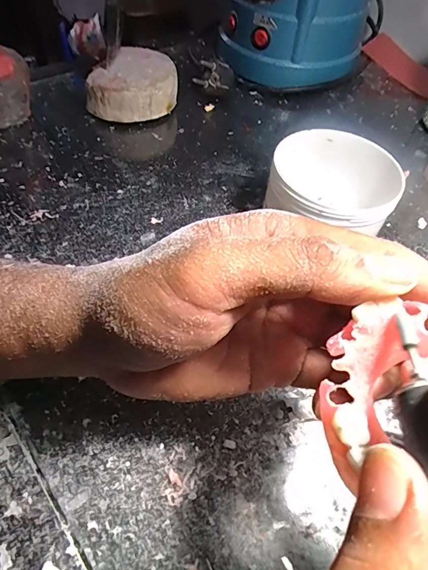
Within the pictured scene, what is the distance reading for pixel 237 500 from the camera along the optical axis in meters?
0.199

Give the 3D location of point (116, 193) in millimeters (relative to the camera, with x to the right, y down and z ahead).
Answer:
(-82, -77, 330)

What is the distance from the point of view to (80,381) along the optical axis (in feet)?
0.751

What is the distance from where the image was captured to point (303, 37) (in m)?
0.406

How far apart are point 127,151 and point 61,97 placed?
0.118 m

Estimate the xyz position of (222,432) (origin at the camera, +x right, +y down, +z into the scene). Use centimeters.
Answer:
(0.5, 8.3, 21.8)

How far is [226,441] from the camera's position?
8.47 inches

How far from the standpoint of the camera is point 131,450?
0.209 m

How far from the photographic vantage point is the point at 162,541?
187 mm

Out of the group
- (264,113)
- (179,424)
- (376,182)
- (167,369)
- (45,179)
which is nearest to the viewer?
(167,369)

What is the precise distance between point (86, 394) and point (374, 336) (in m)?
0.168

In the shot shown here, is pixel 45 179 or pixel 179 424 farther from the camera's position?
pixel 45 179

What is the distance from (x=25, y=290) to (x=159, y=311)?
0.236 ft

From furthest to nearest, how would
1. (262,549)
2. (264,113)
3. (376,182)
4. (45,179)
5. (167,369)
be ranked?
1. (264,113)
2. (45,179)
3. (376,182)
4. (262,549)
5. (167,369)

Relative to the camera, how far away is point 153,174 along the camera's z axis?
349mm

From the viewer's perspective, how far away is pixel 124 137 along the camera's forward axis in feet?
1.245

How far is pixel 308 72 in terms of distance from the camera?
44.4 centimetres

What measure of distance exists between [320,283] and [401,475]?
53 millimetres

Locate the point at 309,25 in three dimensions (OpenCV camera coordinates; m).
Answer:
(0.097, -0.265, 0.399)

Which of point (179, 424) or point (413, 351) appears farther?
point (179, 424)

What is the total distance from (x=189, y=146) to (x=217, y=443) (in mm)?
275

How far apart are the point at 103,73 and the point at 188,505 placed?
36.6 centimetres

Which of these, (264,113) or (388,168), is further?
(264,113)
